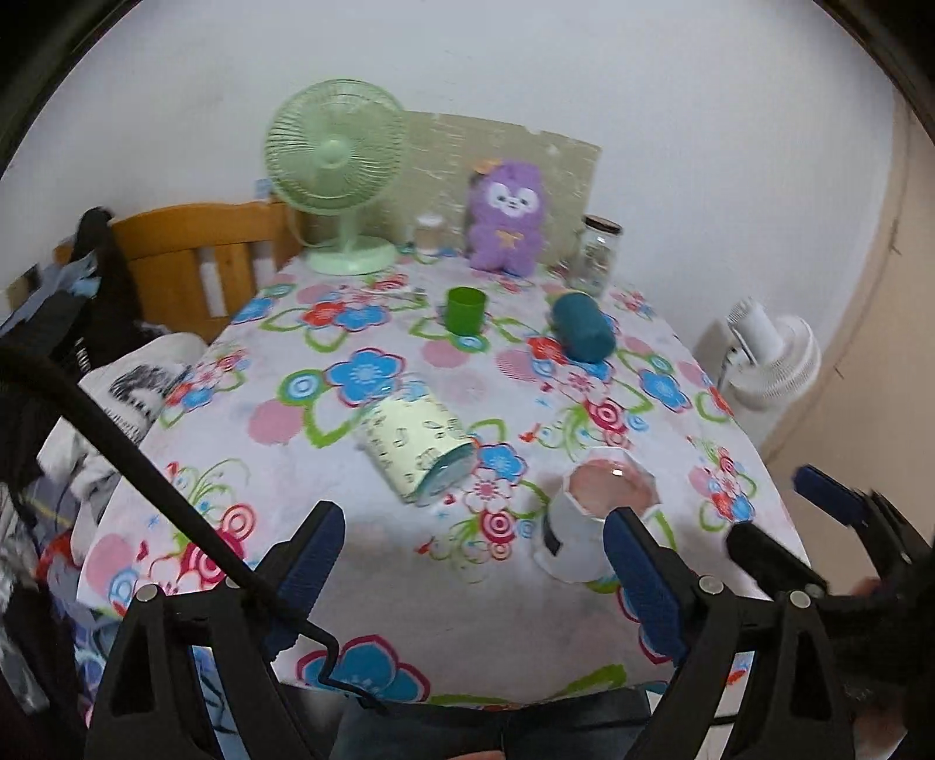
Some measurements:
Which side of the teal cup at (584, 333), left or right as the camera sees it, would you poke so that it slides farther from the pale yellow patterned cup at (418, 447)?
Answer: left
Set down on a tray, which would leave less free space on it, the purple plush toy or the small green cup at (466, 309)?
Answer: the purple plush toy
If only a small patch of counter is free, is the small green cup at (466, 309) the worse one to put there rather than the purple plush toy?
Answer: no
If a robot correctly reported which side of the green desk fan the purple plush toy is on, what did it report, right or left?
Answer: right
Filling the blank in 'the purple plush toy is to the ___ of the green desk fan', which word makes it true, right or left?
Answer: right
